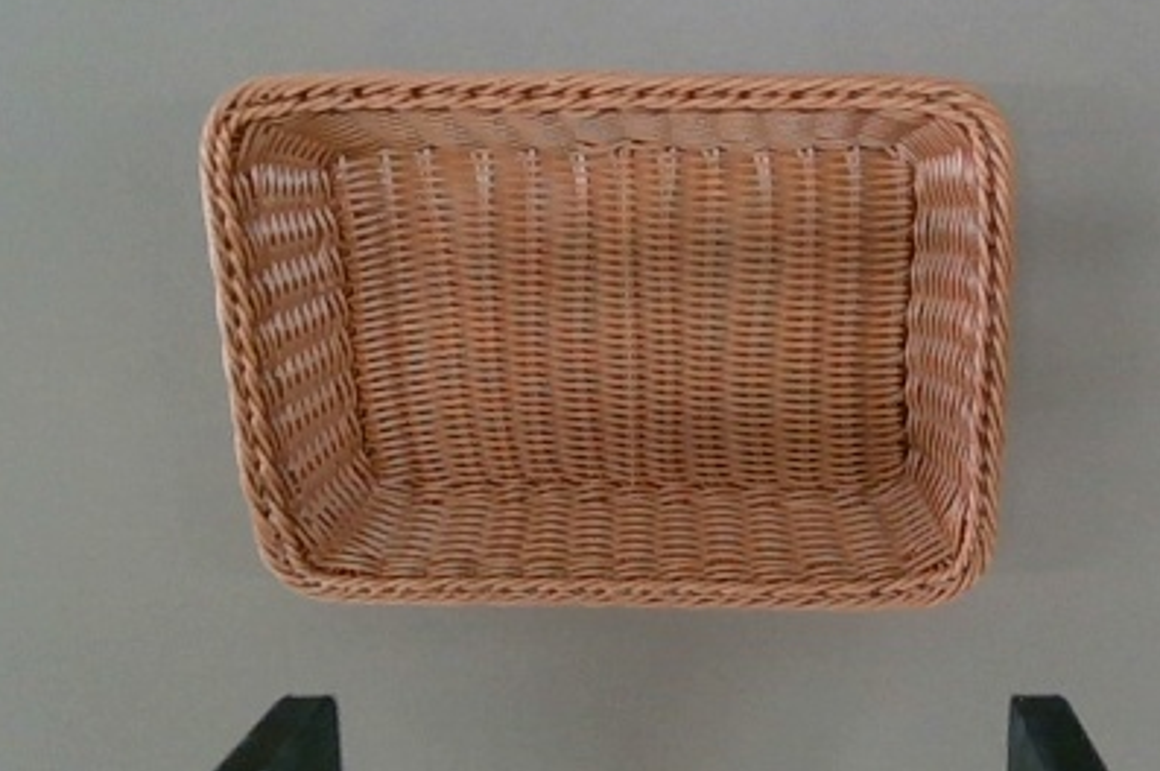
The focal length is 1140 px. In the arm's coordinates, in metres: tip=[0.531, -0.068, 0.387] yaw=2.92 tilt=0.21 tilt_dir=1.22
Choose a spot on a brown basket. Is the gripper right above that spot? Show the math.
Brown basket: at (653, 340)
Where the gripper would land: (746, 190)
Offset right in the picture ≈ -0.047 m
Offset up in the picture ≈ -0.073 m
Picture right, in the arm's axes = (cos(yaw), sin(yaw)) = (cos(2.92), sin(2.92)) = (-0.976, 0.220)
Picture up, in the arm's axes = (-sin(yaw), cos(yaw)) = (-0.220, -0.976)
Move = offset right × picture right + offset up × picture up = -0.047 × (-0.976, 0.220) + (-0.073) × (-0.220, -0.976) = (0.062, 0.061) m
New position = tip + move = (0.531, -0.068) + (0.062, 0.061) = (0.593, -0.007) m
Length of the move = √(0.062² + 0.061²) = 0.087 m
Lined up (within 0.02 m)? 0.087 ≥ 0.02, so no
